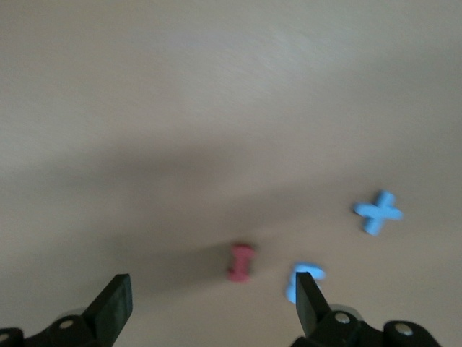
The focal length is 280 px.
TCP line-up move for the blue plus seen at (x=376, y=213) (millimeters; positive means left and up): -131, +20
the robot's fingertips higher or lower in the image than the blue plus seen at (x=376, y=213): lower
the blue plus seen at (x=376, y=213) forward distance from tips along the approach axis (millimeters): 68
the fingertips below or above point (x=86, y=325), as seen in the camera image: above
